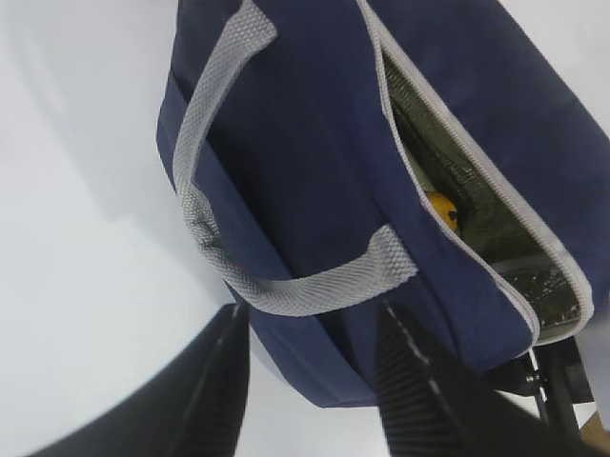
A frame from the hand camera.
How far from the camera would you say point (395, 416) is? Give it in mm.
100

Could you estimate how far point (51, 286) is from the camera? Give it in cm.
32.6

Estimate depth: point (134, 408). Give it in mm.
73

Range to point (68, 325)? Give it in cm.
32.3

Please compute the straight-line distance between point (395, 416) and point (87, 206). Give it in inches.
11.7

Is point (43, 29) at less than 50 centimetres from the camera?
yes

